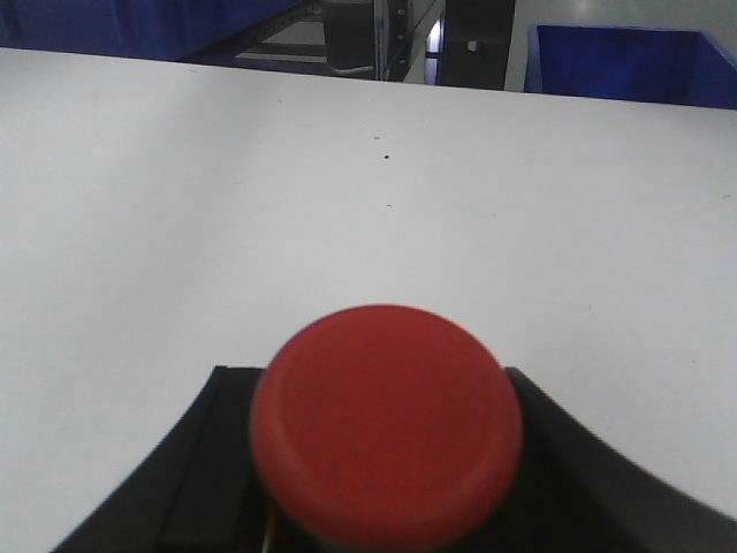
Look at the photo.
Where along the depth axis is the spot at pixel (40, 449), counting from the camera?
A) 2.7 centimeters B) 4.7 centimeters C) 14.9 centimeters D) 8.4 centimeters
=> C) 14.9 centimeters
Compute the depth of the spot at pixel (556, 176) in camera coordinates.
A) 33.2 centimeters B) 22.9 centimeters C) 48.0 centimeters
=> B) 22.9 centimeters
Distance of the spot at pixel (693, 290) relative to the spot at pixel (496, 527)?
A) 22.6 centimeters B) 13.9 centimeters
=> B) 13.9 centimeters
camera to the spot at pixel (706, 515) distance pls
A) 3.6 centimeters B) 1.9 centimeters C) 1.0 centimeters D) 7.1 centimeters
=> D) 7.1 centimeters
what's the real distance the spot at pixel (556, 176) to the spot at pixel (591, 308)
A) 4.2 centimeters B) 12.1 centimeters C) 20.6 centimeters D) 7.1 centimeters
=> D) 7.1 centimeters
Depth reading at the spot at pixel (591, 308)?
A) 31.0 centimeters B) 53.9 centimeters C) 10.2 centimeters D) 17.8 centimeters
=> D) 17.8 centimeters
